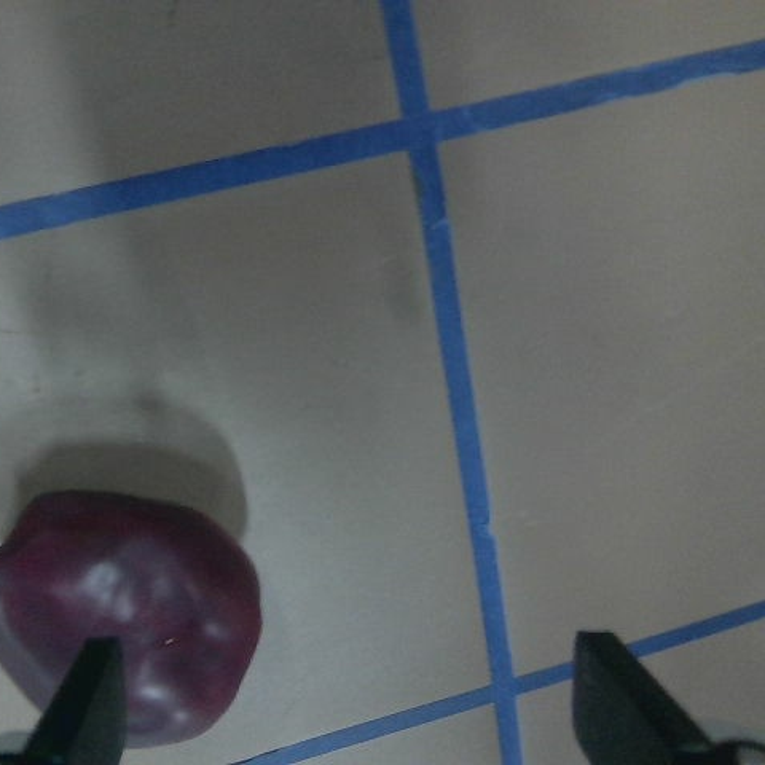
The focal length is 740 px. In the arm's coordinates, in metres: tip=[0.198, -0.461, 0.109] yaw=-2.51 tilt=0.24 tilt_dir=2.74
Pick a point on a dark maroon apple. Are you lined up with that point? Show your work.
Dark maroon apple: at (93, 564)
Where the gripper would land: (281, 451)
Offset right in the picture ~ -0.064 m
Offset up in the picture ~ -0.018 m
Picture right, in the arm's axes = (cos(yaw), sin(yaw)) = (cos(-2.51), sin(-2.51)) = (-0.807, -0.590)
Picture up, in the arm's axes = (-sin(yaw), cos(yaw)) = (0.590, -0.807)
Move = offset right * picture right + offset up * picture up = -0.064 * (-0.807, -0.590) + (-0.018) * (0.590, -0.807) = (0.041, 0.052) m
Target = tip + move = (0.198, -0.461) + (0.041, 0.052) = (0.239, -0.409) m
Length of the move = sqrt(0.041**2 + 0.052**2) = 0.066 m
Lined up (within 0.02 m)? 0.066 >= 0.02, so no
